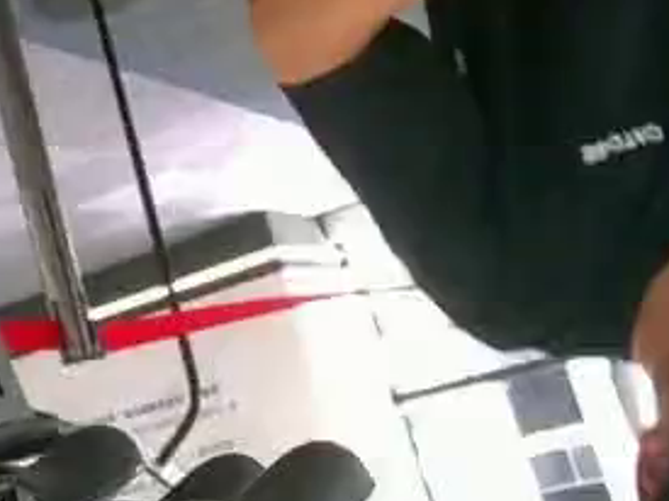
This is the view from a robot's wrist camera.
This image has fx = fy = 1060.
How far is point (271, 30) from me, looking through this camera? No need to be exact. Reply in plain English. The range from the camera to point (271, 30) is 0.77 m.
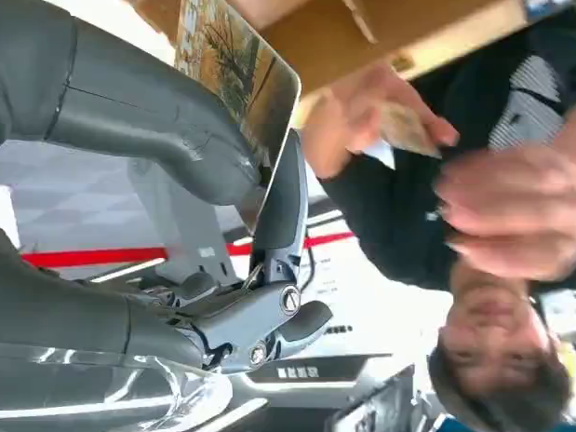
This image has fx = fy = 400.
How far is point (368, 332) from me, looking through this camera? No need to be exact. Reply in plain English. The range from the camera to point (368, 332) is 5.16 m.
